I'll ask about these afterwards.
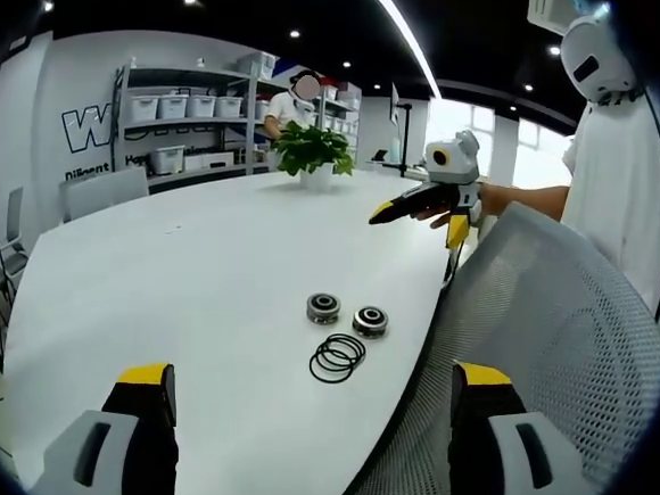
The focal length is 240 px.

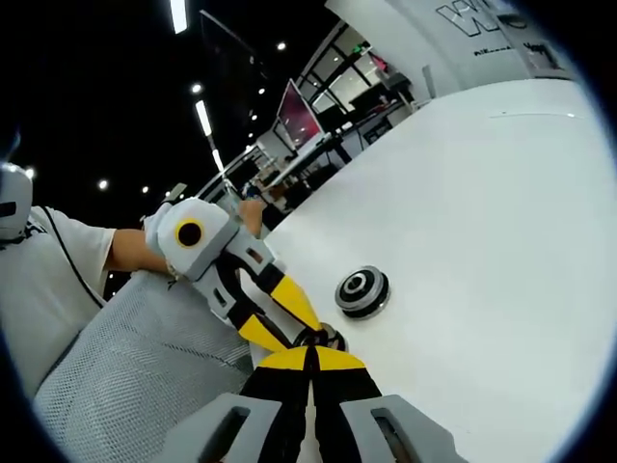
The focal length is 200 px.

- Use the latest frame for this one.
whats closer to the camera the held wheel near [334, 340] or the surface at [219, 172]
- The held wheel near [334, 340].
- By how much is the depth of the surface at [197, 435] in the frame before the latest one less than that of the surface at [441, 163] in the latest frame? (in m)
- 0.098 m.
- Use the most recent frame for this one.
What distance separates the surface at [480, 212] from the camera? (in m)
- 0.129 m.
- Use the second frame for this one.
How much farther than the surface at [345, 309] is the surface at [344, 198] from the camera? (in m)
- 0.226 m.
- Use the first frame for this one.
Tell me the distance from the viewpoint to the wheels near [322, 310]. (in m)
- 0.280 m.
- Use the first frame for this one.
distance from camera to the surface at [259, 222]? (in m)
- 0.607 m.
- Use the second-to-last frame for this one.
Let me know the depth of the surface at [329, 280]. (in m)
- 0.376 m.
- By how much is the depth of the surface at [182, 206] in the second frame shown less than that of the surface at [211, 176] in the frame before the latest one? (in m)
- 2.374 m.
